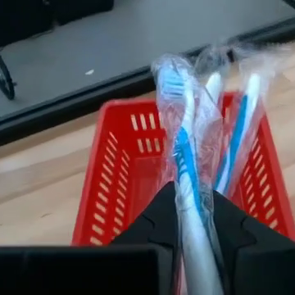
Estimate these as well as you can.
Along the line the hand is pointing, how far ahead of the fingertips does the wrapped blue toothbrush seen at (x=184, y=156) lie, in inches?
0.4 inches
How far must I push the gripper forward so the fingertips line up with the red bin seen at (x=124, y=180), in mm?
86 millimeters
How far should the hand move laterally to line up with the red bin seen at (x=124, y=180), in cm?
4.0 centimeters left
